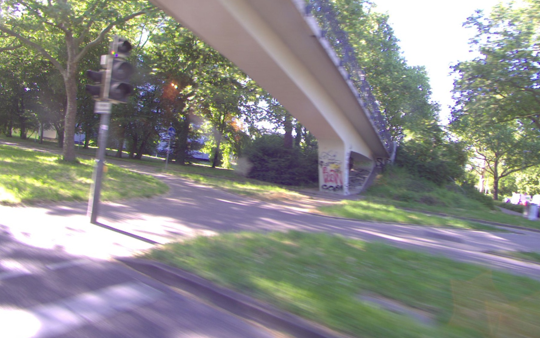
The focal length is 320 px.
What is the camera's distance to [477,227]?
39.1 ft

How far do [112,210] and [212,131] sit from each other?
2823 centimetres

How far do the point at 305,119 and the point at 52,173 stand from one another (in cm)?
1046

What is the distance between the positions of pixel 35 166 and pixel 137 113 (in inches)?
630

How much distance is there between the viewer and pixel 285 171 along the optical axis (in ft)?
70.2

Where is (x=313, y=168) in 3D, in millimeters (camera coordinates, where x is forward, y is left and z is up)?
(25036, -3446, 72)

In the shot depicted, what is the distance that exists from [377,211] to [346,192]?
7.21 m

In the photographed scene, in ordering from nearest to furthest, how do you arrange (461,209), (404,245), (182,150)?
(404,245), (461,209), (182,150)

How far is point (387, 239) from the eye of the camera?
8105 mm

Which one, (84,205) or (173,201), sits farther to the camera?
(173,201)

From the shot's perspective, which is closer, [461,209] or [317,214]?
[317,214]

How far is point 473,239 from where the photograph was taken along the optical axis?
385 inches

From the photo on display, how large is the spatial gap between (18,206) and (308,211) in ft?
25.7

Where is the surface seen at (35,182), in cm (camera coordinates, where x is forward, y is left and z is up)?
(950, 687, -38)

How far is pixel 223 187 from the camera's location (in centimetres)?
1489

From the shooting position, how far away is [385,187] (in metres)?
20.9

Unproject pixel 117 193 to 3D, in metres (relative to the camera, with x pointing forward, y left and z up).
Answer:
(9.71, 4.61, -0.71)

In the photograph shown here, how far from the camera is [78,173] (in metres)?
12.5

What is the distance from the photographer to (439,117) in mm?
25781

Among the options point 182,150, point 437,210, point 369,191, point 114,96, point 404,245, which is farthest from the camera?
point 182,150

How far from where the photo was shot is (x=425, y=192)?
63.3 ft

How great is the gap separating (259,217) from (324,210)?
307 centimetres

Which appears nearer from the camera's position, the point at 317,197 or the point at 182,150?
the point at 317,197
